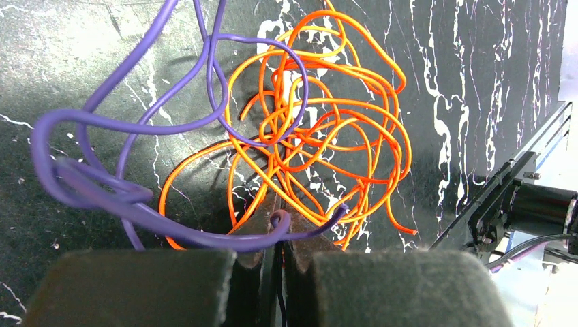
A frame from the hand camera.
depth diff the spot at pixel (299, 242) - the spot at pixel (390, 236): -141 mm
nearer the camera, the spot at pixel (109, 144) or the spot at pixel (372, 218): The spot at pixel (109, 144)
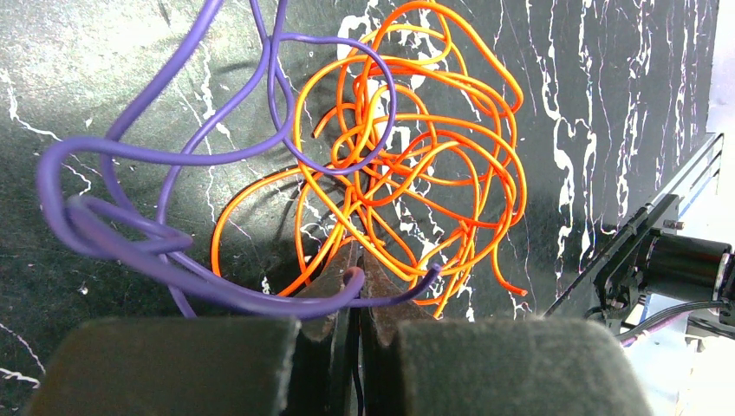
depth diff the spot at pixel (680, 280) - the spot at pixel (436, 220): 164 mm
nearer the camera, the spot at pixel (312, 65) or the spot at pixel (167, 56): The spot at pixel (167, 56)
